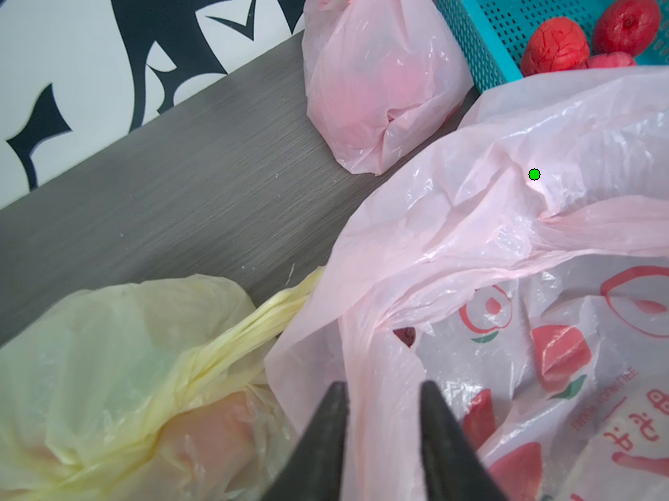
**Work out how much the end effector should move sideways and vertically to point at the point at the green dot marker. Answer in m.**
right by 0.081; up by 0.053

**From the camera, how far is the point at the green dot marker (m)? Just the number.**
0.143

